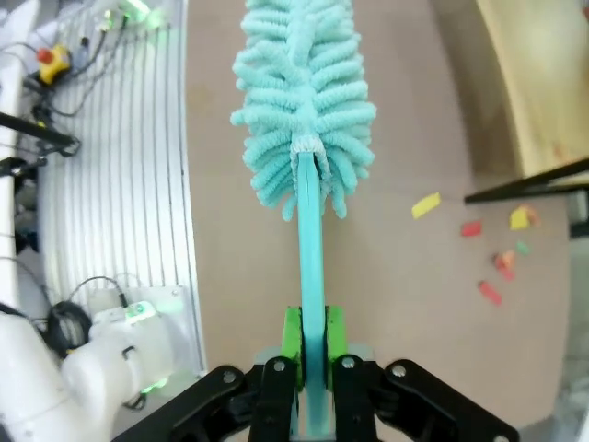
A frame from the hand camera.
Along the viewing direction, how far away is pixel (x=316, y=323)? Answer in a sentence.
Its depth is about 130 millimeters.
Measure the straight-line distance from pixel (x=202, y=227) to pixel (x=455, y=95). Answer in a sentence.
I get 412 millimeters.
pixel (x=202, y=227) vs pixel (x=481, y=424), which is further away
Answer in a sentence.
I think pixel (x=202, y=227).
Please estimate how far pixel (x=200, y=142) lies from pixel (x=283, y=29). Answer in a sentence.
It's about 370 millimeters.
Can you tell me which is farther away, pixel (x=200, y=142) or pixel (x=469, y=198)? Answer in a sentence.
Pixel (x=200, y=142) is deeper.
